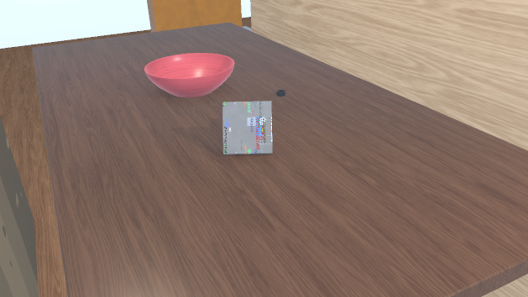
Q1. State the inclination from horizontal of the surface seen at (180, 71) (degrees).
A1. About 44°.

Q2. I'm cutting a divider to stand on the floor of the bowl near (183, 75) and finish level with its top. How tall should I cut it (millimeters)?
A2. About 60 mm.

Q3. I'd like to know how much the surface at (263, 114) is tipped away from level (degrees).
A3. About 59°.

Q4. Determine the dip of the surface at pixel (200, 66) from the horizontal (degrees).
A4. About 49°.

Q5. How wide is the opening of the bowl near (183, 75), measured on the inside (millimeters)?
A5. About 210 mm.

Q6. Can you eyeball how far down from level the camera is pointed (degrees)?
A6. About 27°.

